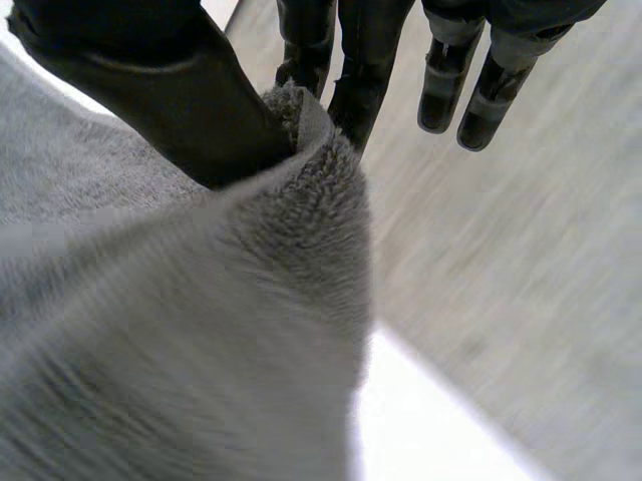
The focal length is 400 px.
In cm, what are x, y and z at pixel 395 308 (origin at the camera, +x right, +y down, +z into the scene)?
(11.9, 10.8, 60.4)

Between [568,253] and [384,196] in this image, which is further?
[384,196]

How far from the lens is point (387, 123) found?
64.1 centimetres

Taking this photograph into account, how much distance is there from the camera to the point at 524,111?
534mm

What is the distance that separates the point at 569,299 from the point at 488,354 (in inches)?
4.86

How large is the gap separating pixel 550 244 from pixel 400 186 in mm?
222

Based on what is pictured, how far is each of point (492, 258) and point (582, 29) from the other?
315 mm

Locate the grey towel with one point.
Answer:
(201, 340)

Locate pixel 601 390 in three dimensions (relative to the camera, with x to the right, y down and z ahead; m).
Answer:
(0.334, 0.180, 0.460)

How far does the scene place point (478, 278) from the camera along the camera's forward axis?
21.44 inches

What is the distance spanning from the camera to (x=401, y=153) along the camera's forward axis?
623mm

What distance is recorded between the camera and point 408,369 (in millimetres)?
579

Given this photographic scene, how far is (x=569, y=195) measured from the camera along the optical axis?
49.6 cm

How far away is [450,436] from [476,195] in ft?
1.06

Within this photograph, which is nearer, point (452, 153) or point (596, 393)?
point (596, 393)

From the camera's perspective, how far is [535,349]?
50.0 centimetres

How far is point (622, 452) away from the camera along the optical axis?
0.45 meters
